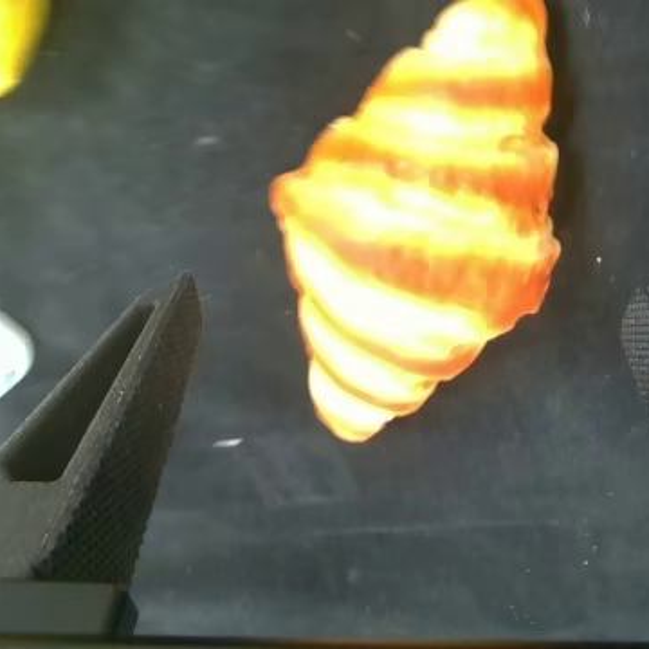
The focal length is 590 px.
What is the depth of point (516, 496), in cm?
24.8
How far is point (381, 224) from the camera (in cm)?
15.0
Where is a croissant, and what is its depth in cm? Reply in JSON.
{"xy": [415, 206], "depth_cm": 14.8}
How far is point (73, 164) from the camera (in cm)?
20.9
